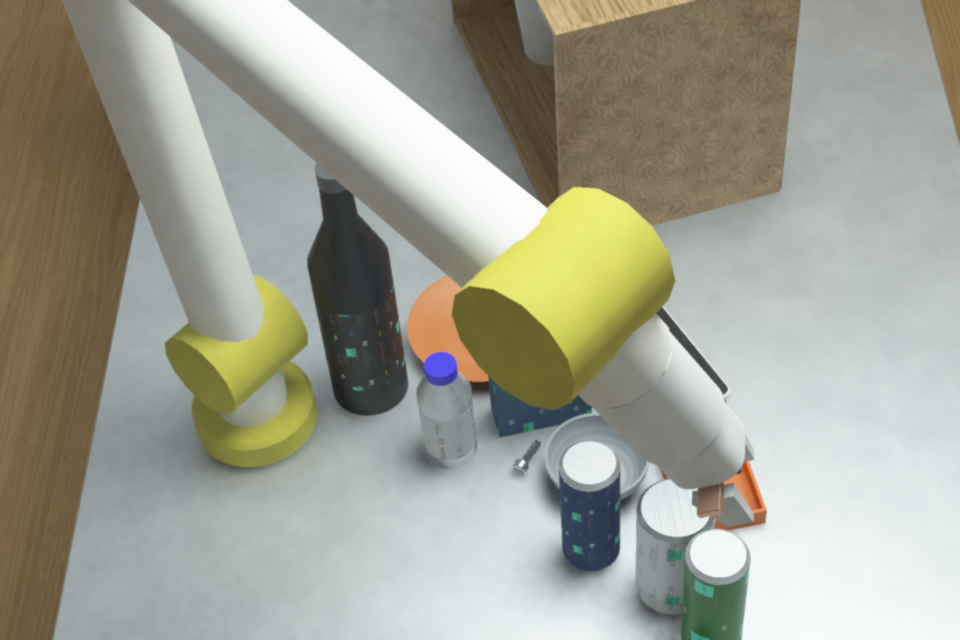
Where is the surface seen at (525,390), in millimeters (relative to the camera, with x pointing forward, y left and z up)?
(974, -27, -41)

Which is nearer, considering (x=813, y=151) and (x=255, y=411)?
(x=255, y=411)

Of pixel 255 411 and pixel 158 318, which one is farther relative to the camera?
pixel 158 318

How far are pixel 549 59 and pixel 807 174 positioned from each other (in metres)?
0.338

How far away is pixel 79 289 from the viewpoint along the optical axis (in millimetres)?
3045

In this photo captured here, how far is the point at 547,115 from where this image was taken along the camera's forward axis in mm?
1893

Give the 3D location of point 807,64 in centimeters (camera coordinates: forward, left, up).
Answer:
(193.4, -38.3, 29.8)

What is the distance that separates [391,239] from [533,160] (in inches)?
7.42

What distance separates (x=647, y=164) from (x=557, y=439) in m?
0.324

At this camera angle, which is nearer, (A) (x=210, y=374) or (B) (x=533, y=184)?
(A) (x=210, y=374)

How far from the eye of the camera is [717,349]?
1.660m

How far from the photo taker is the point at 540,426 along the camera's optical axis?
1.604 meters

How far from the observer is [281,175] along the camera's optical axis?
186.6 cm

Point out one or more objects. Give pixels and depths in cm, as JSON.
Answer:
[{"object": "bolt", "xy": [523, 462], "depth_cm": 156.5}]

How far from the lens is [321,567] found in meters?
1.519

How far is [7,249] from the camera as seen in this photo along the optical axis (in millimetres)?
3125

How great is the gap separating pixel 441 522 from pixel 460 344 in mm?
214

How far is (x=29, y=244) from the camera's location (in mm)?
3130
